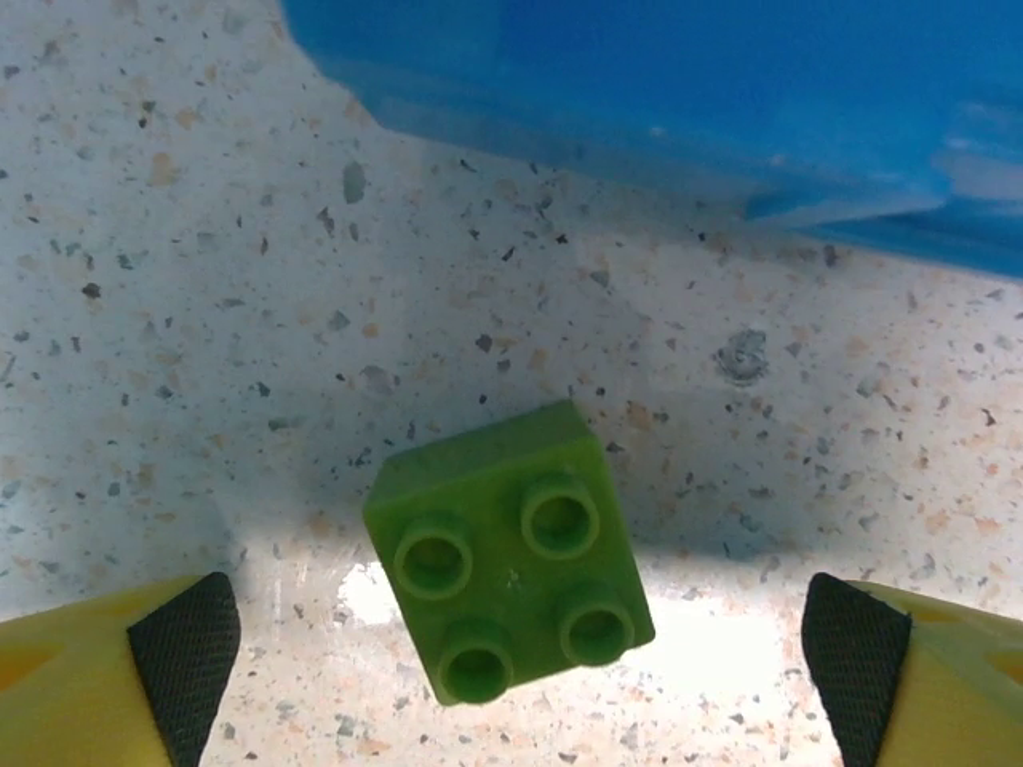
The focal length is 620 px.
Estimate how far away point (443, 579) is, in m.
0.077
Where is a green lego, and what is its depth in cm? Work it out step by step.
Location: (496, 523)
Endpoints: (466, 434), (544, 674)
Apparent size = sqrt((544 - 466)^2 + (674 - 434)^2) = 252 px
True size ≈ 3.4 cm
Depth = focal length * true size / apparent size = 620 * 3.4 / 252 = 8.4 cm
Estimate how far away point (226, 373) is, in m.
0.093
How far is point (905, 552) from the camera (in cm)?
10.4
